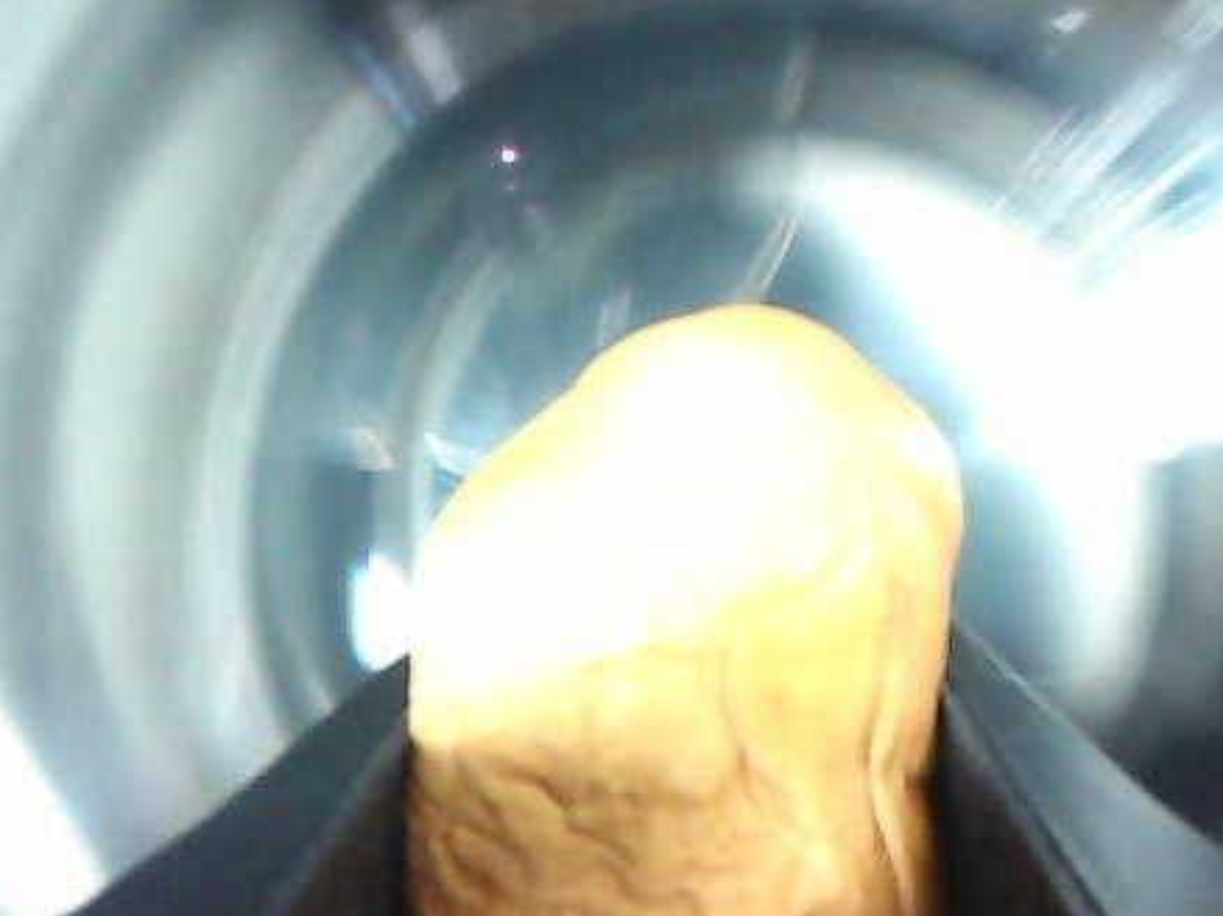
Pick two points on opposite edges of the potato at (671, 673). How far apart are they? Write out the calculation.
True size ≈ 4.1 cm
Opposite edges: (411, 668), (939, 680)
Size in pixels = √((939 − 411)² + (680 − 668)²) = 528 px
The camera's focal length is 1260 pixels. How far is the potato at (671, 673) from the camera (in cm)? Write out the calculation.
Distance = focal length × true size / size in pixels = 1260 × 4.1 / 528 = 9.8 cm
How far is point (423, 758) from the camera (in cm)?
9.7
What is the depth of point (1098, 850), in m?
0.083
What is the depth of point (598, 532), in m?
0.094
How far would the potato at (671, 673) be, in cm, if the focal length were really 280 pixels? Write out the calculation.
Distance = focal length × true size / size in pixels = 280 × 4.1 / 528 = 2.2 cm
